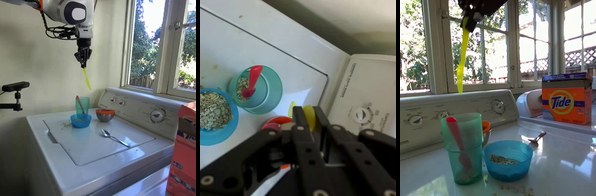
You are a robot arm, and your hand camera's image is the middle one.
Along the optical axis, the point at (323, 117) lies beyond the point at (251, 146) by 46 millimetres.
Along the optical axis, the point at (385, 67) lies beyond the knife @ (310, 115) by 351 millimetres.
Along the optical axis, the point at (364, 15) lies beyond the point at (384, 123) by 80 millimetres.
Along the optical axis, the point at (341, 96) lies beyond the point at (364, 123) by 81 millimetres.
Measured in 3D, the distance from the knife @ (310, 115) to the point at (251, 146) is 66 millimetres.
